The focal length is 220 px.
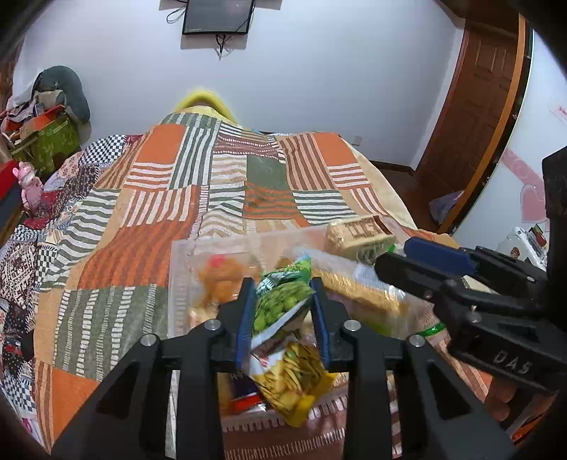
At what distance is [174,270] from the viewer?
0.530ft

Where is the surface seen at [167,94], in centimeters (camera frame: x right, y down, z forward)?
(-75.4, -86.7, 105.9)

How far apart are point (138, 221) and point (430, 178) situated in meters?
2.349

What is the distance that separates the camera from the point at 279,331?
0.118 meters

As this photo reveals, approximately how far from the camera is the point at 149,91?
99.4 centimetres

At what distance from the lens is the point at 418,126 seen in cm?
171.3

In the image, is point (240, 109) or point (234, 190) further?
point (240, 109)

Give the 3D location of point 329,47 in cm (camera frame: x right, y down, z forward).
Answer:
(31.3, -124.0, 107.8)

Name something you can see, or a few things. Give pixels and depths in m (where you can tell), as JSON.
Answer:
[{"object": "wooden door", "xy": [478, 106]}, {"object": "green pea snack packet", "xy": [280, 304], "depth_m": 0.126}, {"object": "yellow chip packet", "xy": [294, 382], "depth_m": 0.104}, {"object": "clear plastic bin", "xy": [181, 255]}]

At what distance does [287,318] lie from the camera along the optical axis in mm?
116

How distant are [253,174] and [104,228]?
1.156 feet

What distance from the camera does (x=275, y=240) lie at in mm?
209

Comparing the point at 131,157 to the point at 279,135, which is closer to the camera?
the point at 131,157

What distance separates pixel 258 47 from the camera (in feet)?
3.311

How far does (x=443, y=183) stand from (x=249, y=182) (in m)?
2.024

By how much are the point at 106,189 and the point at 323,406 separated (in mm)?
564

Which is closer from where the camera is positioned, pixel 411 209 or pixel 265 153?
pixel 265 153

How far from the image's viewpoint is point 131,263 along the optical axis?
235 millimetres
